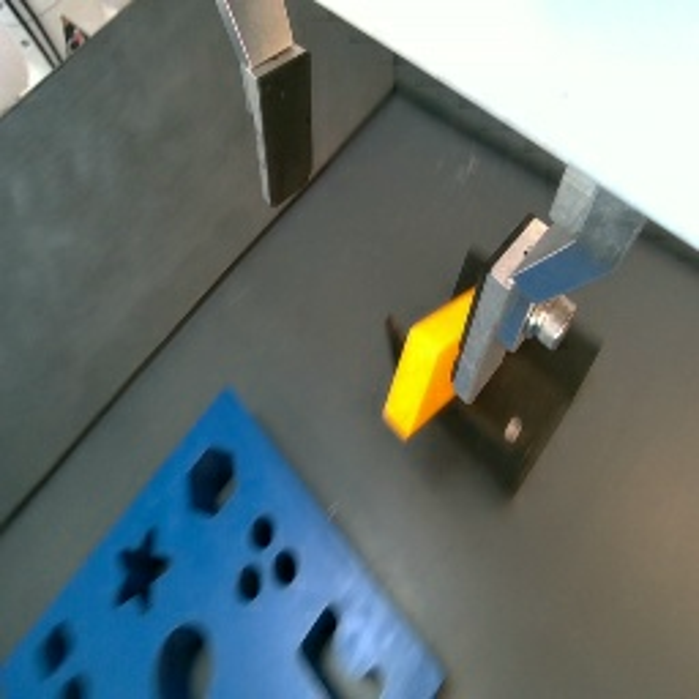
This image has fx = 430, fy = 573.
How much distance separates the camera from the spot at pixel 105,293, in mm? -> Estimated at 428 millimeters.
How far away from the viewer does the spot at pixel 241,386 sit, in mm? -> Its depth is about 418 millimeters.
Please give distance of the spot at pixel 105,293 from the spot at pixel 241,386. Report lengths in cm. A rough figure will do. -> About 16 centimeters apart.
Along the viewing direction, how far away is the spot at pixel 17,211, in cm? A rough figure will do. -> The camera is 40 centimeters from the spot at pixel 17,211.
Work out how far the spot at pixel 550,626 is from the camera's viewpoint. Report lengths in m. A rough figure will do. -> Close to 0.29 meters.
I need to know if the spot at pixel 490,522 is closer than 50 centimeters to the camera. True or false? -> true
